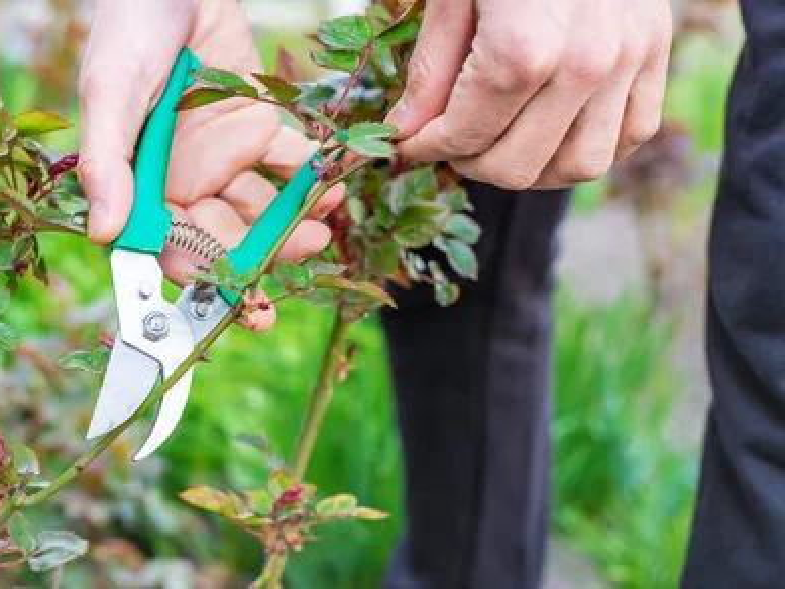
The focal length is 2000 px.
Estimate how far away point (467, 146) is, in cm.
91.5
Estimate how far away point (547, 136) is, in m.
0.897
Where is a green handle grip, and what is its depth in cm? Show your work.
Pixel: (156, 166)
Endpoints: (138, 251), (182, 49)
Apparent size = sqrt((182 - 138)**2 + (251 - 49)**2) = 207 px
True size ~ 9.7 cm
Distance from the camera = focal length * true size / apparent size = 2000 * 9.7 / 207 = 93.7 cm
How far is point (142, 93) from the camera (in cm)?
95.8
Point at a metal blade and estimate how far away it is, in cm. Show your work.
Pixel: (122, 388)
Endpoints: (97, 436), (140, 351)
Apparent size = sqrt((140 - 97)**2 + (436 - 351)**2) = 95 px
True size ~ 4.3 cm
Distance from the camera = focal length * true size / apparent size = 2000 * 4.3 / 95 = 90.5 cm
